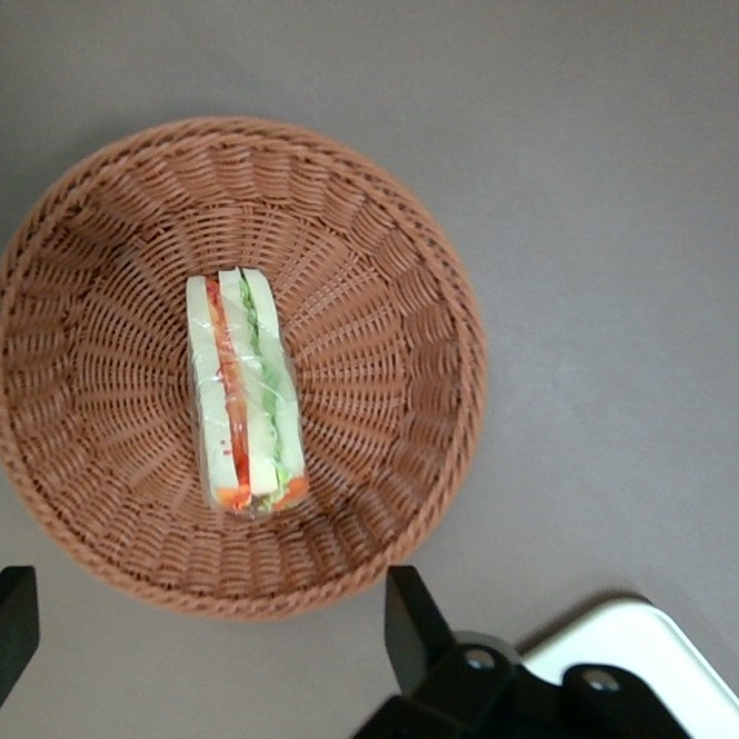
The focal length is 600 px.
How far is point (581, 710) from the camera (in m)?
0.09
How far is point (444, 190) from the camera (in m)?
0.36
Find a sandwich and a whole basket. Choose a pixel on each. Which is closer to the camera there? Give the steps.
Sandwich: at (244, 394), depth ~ 29.8 cm
Whole basket: at (94, 260), depth ~ 37.0 cm
Depths: 29.8 < 37.0
Closer to the camera: sandwich
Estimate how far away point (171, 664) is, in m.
0.44
